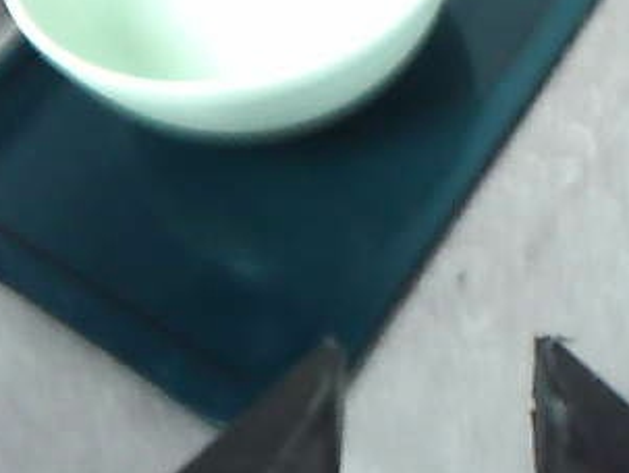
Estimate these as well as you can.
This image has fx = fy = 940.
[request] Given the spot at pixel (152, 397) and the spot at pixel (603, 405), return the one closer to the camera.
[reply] The spot at pixel (603, 405)
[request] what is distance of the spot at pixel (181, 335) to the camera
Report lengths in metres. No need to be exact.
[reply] Approx. 0.28 meters
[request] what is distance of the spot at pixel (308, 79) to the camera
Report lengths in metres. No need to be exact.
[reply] Approx. 0.24 meters
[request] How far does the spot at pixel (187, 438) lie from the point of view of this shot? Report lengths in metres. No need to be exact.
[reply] Approx. 0.27 meters
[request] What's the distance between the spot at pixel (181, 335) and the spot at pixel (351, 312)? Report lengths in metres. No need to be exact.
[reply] Approx. 0.05 meters
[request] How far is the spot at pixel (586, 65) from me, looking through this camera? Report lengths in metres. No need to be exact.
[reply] Approx. 0.29 meters
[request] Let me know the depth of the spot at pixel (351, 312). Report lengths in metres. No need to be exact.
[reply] Approx. 0.27 meters
